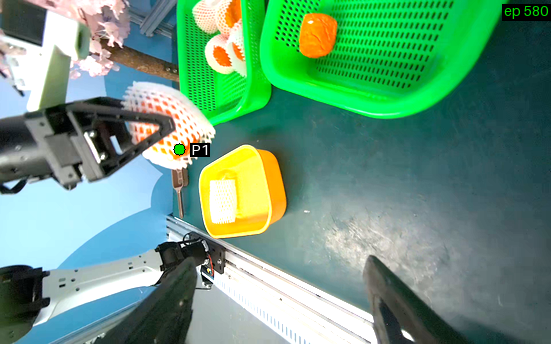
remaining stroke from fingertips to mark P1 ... 0.148 m
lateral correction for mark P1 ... left
